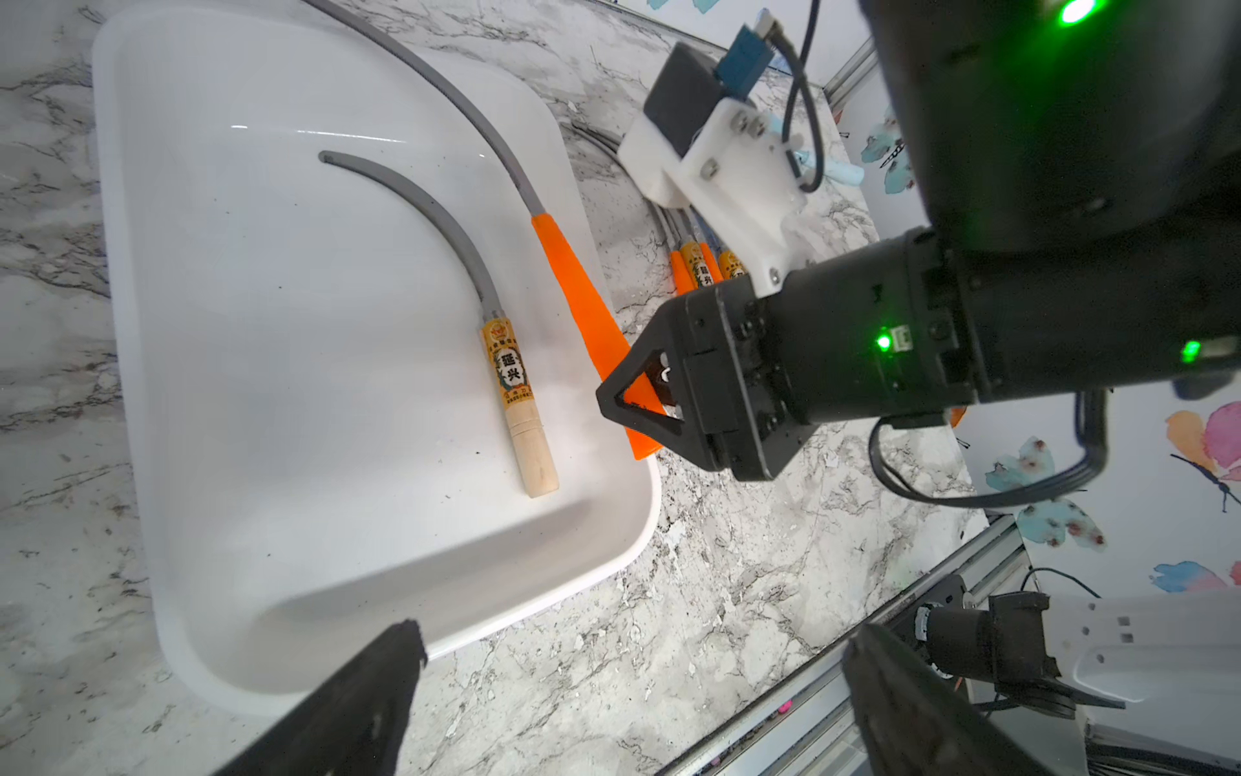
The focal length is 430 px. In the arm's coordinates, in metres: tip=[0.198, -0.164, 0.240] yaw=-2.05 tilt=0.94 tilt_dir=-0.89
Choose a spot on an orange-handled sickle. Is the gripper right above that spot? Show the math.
Orange-handled sickle: pixel (592, 316)
Going straight down, the gripper lands at: (457, 596)
Gap right in the image ~ 0.029 m
Gap up in the image ~ 0.128 m
Image right, in the arm's axes = (cos(yaw), sin(yaw)) = (cos(-2.05), sin(-2.05)) = (-0.461, -0.887)
Image up, in the arm's axes = (-sin(yaw), cos(yaw)) = (0.887, -0.461)
Move = gap right * image right + gap up * image up = 0.029 * (-0.461, -0.887) + 0.128 * (0.887, -0.461) = (0.100, -0.085) m
Goal = tip + move = (0.198, -0.164) + (0.100, -0.085) = (0.298, -0.249) m
Length of the move = sqrt(0.100**2 + (-0.085)**2) = 0.131 m
Lined up (within 0.02 m)? 0.131 >= 0.02, so no
